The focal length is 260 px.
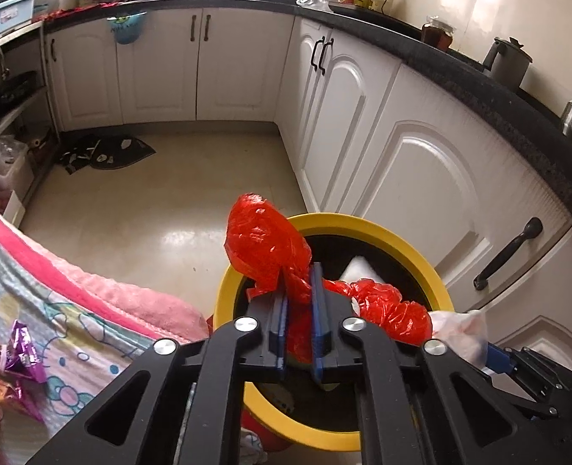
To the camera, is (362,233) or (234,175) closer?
(362,233)

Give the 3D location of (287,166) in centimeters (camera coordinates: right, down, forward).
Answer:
(0.4, -31.1, 120.6)

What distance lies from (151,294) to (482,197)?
1.225ft

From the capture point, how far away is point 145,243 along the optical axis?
0.82 meters

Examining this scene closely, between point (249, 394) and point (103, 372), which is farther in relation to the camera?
point (249, 394)

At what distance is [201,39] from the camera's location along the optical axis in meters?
0.86

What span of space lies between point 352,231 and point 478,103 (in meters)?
0.23

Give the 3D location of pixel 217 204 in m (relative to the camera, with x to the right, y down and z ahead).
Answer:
(-0.268, -0.106, 0.999)

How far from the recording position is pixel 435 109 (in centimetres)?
31.4

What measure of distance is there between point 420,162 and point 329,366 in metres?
0.40

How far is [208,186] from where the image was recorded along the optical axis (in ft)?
3.46

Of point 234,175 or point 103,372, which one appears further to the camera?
point 234,175

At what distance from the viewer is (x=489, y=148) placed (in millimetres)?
236

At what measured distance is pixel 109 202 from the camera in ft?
2.93

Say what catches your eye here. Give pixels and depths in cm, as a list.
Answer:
- red bag (266, 246): 10.2 cm
- bin (420, 265): 29.9 cm
- dark mat (107, 152): 104.4 cm

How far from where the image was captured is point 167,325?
0.548ft

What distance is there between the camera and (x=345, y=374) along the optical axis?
0.07 metres

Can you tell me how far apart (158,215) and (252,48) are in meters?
0.83
